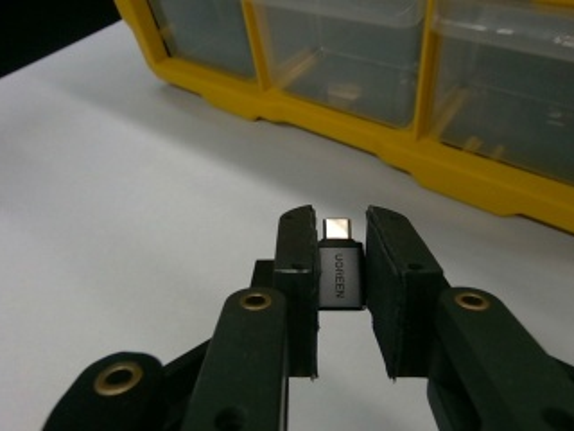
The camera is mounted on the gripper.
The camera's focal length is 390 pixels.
What distance is there between the surface at (x=524, y=209) and the small grey metal plug adapter at (x=339, y=270) in centimetres? Leave out the unit.
15.5
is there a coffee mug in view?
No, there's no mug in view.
does the surface at (x=311, y=131) exceed 49 cm in distance from the camera
No.
Tell me which of the surface at (x=18, y=223) and the small grey metal plug adapter at (x=339, y=270) sits nearer to the lens.
small grey metal plug adapter at (x=339, y=270)
Farther one, the surface at (x=4, y=47) or the surface at (x=268, y=119)?
surface at (x=4, y=47)
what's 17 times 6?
17 times 6 is 102.
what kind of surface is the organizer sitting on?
It's sitting on a plain, smooth white surface.
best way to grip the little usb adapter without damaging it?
gently, by its grey body
